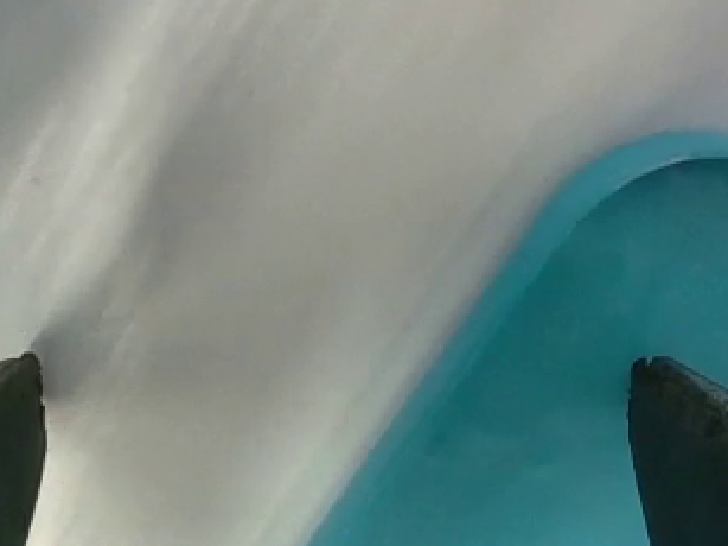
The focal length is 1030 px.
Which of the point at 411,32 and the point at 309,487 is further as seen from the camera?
the point at 309,487

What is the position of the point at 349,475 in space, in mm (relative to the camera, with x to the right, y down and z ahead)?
(-2, 32, 161)

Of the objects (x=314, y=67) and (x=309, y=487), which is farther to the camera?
(x=309, y=487)

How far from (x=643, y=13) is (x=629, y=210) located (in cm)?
2.7

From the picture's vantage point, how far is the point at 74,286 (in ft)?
0.479

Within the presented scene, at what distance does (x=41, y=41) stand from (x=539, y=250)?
74 mm

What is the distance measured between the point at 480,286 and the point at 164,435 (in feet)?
0.174

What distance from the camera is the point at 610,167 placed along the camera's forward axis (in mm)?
143

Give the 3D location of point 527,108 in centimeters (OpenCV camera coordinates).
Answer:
(2.2, -2.2, 13.9)

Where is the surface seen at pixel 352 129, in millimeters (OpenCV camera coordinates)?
(-2, -20, 139)

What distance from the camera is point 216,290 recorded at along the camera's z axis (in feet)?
0.483

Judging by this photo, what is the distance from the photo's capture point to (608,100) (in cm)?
14.0

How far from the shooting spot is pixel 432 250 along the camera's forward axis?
0.481 ft

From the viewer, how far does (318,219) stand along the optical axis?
0.144 meters

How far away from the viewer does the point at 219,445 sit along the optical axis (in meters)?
0.158

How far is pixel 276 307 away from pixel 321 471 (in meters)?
0.029

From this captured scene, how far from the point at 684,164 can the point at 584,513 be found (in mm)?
58

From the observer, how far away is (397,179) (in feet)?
0.467

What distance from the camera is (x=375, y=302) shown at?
0.490 ft
